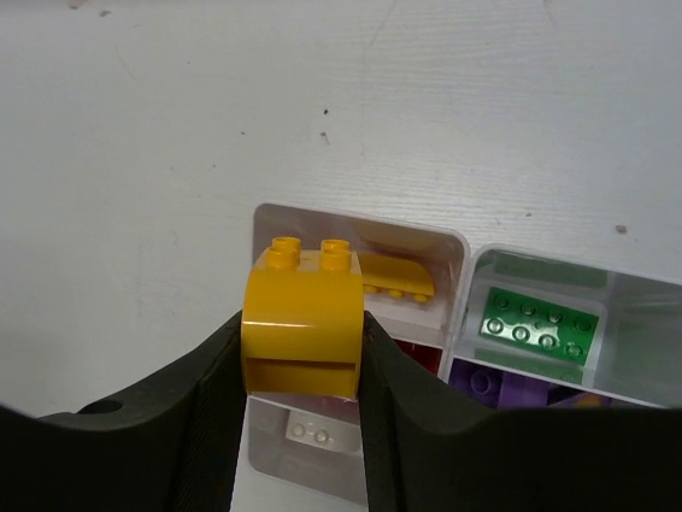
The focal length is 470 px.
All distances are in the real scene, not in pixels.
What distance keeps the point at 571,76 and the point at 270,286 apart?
11.10 inches

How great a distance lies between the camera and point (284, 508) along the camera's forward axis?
0.326m

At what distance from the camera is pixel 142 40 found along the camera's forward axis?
39.0 centimetres

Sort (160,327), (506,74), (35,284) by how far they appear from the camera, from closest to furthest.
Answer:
1. (506,74)
2. (160,327)
3. (35,284)

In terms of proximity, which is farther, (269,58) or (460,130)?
(269,58)

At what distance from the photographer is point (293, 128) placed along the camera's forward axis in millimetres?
354

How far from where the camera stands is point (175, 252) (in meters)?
0.365

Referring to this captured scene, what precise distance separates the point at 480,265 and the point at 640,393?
8.9 centimetres

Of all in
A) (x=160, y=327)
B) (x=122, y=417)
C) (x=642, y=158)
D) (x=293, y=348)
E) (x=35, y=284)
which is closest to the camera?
(x=122, y=417)

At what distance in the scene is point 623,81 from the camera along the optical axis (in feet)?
1.018

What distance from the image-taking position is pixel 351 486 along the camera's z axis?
27.1 centimetres

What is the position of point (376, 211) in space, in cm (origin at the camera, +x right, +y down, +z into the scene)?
(2.5, -3.1, 33.5)

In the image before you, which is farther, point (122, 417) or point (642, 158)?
point (642, 158)

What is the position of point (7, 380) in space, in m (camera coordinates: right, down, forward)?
(-0.284, 0.106, 0.385)

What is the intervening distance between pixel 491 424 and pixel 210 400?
0.063 meters

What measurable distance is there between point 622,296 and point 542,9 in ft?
0.692

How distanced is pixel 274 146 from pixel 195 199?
0.074 meters

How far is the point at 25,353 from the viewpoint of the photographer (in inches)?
15.12

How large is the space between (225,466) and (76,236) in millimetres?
349

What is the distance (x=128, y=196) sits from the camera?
0.378 meters

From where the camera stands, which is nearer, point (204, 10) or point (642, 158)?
point (642, 158)

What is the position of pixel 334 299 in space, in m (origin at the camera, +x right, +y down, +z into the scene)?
(-0.002, 0.012, 0.131)

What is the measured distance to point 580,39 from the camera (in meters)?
0.319
